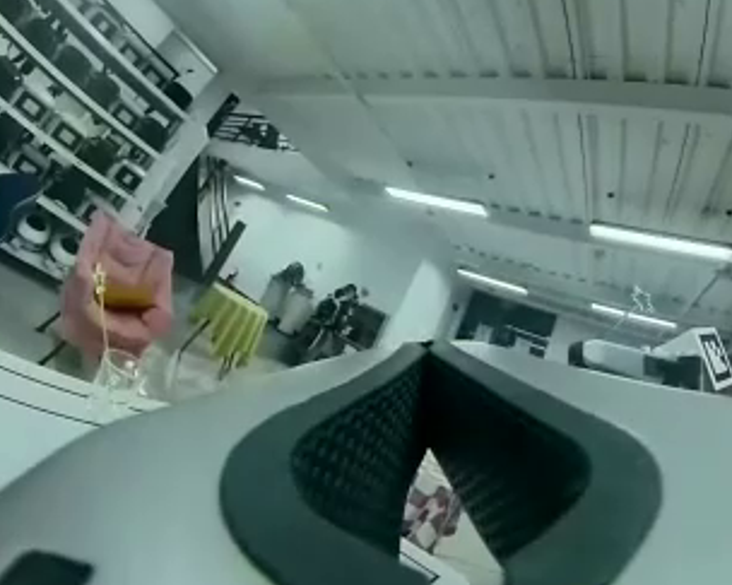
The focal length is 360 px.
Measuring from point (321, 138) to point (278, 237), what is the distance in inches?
83.71

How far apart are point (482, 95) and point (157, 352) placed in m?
3.47

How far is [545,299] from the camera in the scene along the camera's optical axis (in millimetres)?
5436

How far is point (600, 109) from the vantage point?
66.23 inches

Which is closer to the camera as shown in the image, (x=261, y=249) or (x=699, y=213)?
(x=699, y=213)

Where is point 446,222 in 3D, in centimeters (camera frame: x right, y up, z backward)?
(122.7, 103.5, -542.2)

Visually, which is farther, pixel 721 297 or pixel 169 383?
pixel 721 297

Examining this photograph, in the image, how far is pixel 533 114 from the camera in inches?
88.79

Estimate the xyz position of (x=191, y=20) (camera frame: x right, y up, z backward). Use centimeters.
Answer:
(-203.6, 276.8, -307.2)

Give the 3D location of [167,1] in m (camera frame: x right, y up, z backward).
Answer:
(-2.283, 2.884, -2.864)

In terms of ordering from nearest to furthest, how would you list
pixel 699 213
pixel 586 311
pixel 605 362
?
pixel 605 362 < pixel 699 213 < pixel 586 311

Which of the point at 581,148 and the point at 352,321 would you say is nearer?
the point at 581,148

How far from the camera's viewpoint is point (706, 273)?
10.360ft

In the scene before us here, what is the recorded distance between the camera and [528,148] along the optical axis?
2690 millimetres

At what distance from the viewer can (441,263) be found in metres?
5.72

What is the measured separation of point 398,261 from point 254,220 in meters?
2.71

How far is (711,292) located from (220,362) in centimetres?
578.5

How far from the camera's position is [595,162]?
2.42m

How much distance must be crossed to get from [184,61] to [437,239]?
7046 mm

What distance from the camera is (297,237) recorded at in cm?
603.0

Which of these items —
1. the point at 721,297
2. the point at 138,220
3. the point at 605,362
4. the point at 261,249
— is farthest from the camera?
the point at 261,249

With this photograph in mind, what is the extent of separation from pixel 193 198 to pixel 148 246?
4.96 m

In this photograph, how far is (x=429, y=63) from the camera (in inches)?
89.39
